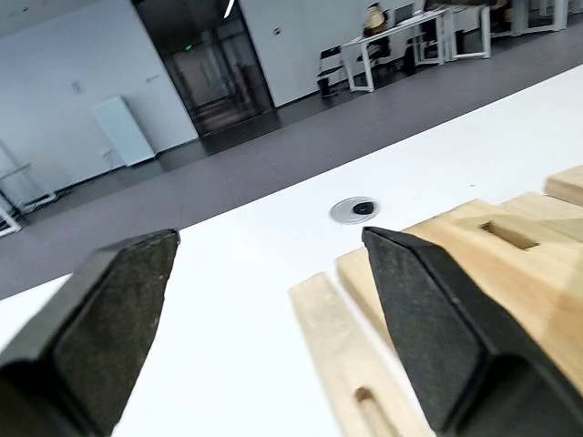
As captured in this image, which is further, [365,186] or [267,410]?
[365,186]

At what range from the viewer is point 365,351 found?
17.8 centimetres

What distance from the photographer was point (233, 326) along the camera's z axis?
25.3 centimetres

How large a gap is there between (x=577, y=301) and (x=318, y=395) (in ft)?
0.52

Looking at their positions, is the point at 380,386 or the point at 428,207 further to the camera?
the point at 428,207

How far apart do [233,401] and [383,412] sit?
10.0 cm

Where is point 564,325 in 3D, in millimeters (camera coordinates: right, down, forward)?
(146, 51, 144)

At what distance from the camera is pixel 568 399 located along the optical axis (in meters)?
0.04

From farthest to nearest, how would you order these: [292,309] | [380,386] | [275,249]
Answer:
[275,249] → [292,309] → [380,386]

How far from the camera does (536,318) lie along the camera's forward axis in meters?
0.15

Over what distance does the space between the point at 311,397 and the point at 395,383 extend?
0.06 m

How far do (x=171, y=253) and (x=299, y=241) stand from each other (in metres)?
0.25

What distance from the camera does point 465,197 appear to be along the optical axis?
0.32 m

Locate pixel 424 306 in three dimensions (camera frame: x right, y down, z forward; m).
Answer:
(0.032, 0.018, 0.065)

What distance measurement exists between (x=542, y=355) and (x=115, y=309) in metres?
0.09

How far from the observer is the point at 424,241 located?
77mm

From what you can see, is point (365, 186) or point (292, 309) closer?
point (292, 309)

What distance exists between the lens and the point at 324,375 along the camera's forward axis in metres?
0.17

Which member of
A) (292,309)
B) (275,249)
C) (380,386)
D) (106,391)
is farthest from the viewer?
(275,249)

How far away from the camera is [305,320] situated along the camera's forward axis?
0.712 ft

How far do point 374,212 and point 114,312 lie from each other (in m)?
0.33

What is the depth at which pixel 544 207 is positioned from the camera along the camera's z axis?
230 millimetres

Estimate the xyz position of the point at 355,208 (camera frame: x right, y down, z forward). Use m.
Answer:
(0.092, -0.026, 0.370)
